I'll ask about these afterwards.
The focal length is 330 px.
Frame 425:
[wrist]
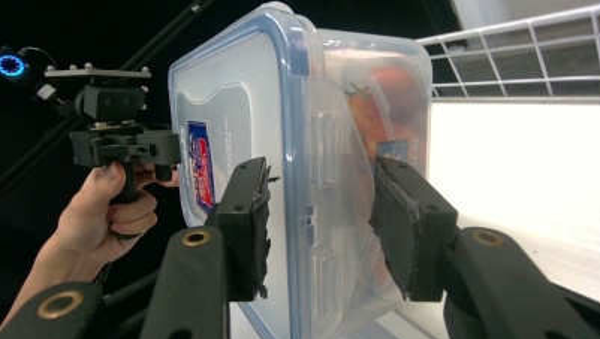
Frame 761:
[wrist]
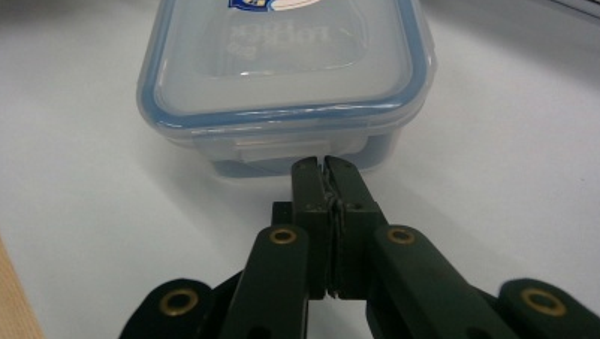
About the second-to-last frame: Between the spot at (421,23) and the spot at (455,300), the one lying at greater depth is the spot at (421,23).
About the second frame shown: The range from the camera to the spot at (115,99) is 0.172 m.
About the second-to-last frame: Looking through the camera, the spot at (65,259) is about 0.308 m away.
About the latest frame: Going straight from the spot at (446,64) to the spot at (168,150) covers 0.140 m.
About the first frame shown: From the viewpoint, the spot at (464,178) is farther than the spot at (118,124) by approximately 0.108 m.
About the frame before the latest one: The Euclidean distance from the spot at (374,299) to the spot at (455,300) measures 0.063 m.
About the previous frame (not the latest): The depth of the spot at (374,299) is 0.128 m.
